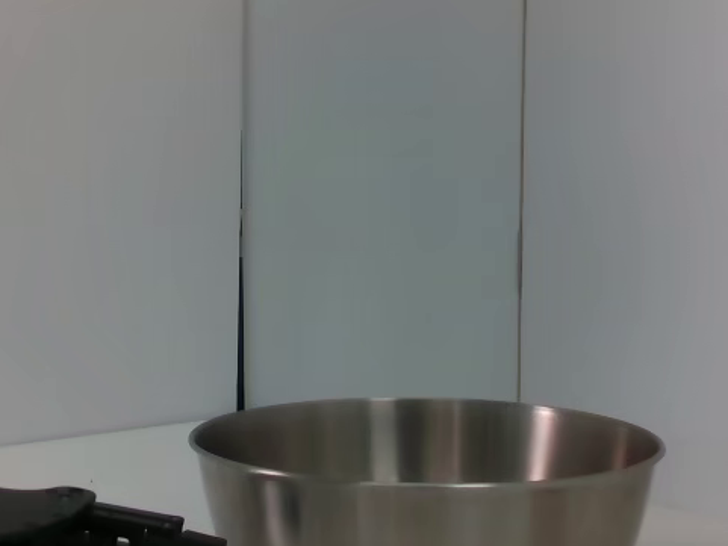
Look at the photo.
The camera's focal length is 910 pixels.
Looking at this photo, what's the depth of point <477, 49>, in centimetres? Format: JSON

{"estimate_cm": 79.9}

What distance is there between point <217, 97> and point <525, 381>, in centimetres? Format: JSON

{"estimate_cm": 48.0}

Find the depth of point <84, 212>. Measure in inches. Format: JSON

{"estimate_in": 35.5}

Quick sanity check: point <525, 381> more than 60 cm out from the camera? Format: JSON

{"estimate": true}

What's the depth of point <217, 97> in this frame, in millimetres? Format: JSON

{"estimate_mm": 1008}

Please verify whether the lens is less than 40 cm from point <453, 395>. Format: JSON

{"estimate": false}

